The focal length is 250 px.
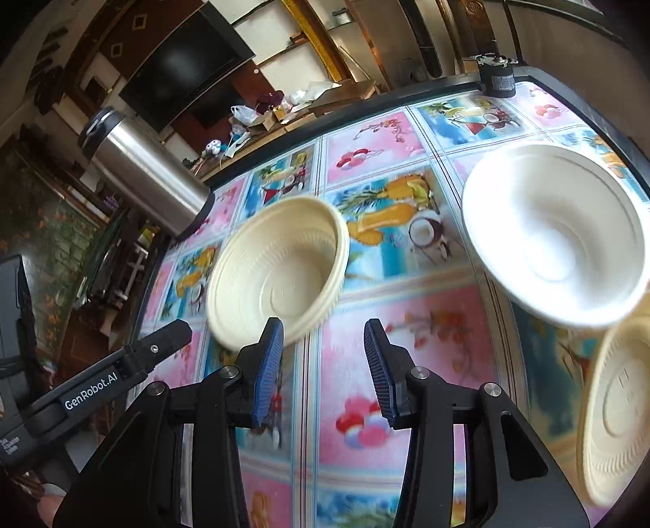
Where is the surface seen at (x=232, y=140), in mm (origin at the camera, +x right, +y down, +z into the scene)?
(-824, -1101, 1948)

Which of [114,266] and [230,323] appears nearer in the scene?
[230,323]

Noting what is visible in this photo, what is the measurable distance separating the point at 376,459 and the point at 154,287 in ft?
1.506

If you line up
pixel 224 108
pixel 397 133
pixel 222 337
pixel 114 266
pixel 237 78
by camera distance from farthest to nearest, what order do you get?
pixel 224 108
pixel 237 78
pixel 114 266
pixel 397 133
pixel 222 337

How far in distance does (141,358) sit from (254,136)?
203.4 cm

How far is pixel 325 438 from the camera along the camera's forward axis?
0.493 feet

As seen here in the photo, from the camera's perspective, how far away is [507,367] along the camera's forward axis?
0.120 metres

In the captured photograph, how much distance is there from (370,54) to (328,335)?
2.060 metres

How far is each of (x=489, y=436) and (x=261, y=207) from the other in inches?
13.88

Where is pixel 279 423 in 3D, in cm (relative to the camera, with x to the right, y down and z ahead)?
(-3.6, 12.8, 17.2)

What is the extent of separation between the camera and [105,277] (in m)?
1.157

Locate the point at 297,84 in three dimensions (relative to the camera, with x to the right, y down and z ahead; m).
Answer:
(-0.228, -1.518, 1.729)

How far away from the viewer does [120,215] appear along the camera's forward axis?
1416 mm

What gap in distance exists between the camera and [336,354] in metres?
0.183

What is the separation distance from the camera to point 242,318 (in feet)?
0.724

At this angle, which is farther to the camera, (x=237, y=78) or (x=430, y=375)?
(x=237, y=78)

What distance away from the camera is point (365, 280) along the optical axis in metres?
0.205

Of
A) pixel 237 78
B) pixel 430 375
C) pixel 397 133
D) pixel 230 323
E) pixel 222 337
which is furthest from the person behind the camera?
pixel 237 78

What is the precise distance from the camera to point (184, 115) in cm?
180.4

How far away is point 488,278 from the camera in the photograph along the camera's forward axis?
156 millimetres

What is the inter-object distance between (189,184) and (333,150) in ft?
0.877

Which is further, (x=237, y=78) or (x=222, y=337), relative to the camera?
(x=237, y=78)

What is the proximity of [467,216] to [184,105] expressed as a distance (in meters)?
2.454
